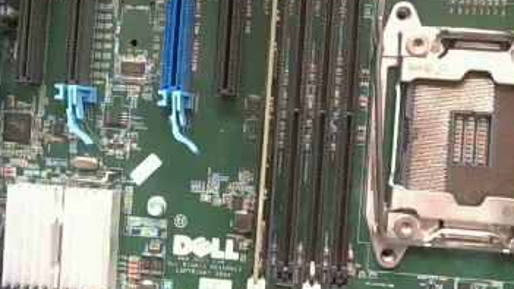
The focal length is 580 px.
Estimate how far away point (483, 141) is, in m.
0.220
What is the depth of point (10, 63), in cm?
24.0
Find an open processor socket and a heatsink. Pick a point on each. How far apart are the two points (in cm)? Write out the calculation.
Open processor socket: pixel (464, 143), depth ≈ 22.1 cm
Heatsink: pixel (60, 236), depth ≈ 22.7 cm
Offset across the image ≈ 16.2 cm
Depth offset = 22.7 - 22.1 = 0.6 cm
Straight-line distance = √(offset across the image² + depth offset²) = √(16.2² + 0.6²) = 16.2 cm
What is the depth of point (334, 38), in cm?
22.5
